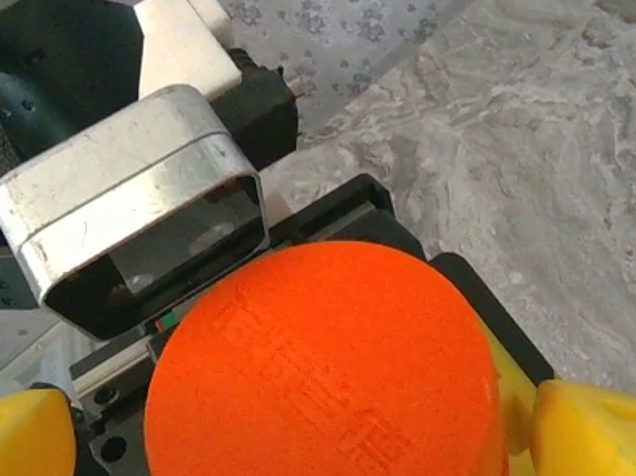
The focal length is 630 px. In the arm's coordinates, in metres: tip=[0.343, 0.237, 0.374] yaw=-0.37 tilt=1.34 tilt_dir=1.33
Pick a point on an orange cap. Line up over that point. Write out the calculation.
Orange cap: pixel (322, 394)
Where the gripper would land: (302, 415)
Offset right in the image ≈ 0.009 m
Offset up in the image ≈ -0.004 m
Image right, in the arm's axes = (cos(yaw), sin(yaw)) = (cos(-0.37), sin(-0.37)) = (0.932, -0.362)
Image up, in the arm's axes = (-sin(yaw), cos(yaw)) = (0.362, 0.932)
Move = offset right × image right + offset up × image up = 0.009 × (0.932, -0.362) + (-0.004) × (0.362, 0.932) = (0.007, -0.007) m
Target = tip + move = (0.343, 0.237) + (0.007, -0.007) = (0.350, 0.230) m
Length of the move = √(0.007² + (-0.007)²) = 0.010 m
Already lined up (within 0.02 m)? 0.010 < 0.02, so yes
